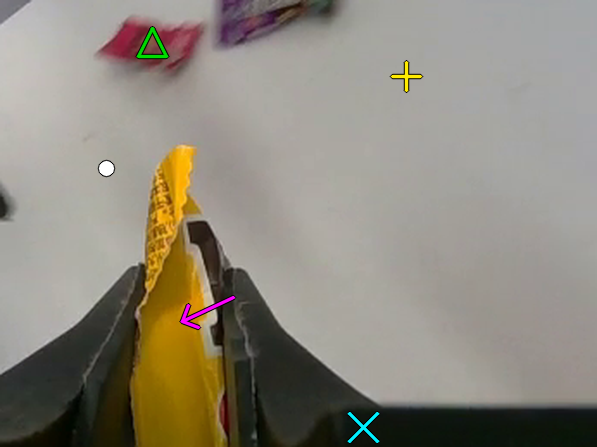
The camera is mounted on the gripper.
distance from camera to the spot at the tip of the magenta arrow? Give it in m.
0.114
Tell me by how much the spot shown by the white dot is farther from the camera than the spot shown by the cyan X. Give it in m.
0.619
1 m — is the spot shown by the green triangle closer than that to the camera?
yes
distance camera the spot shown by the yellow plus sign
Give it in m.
0.604
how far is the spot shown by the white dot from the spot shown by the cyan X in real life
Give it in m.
0.652
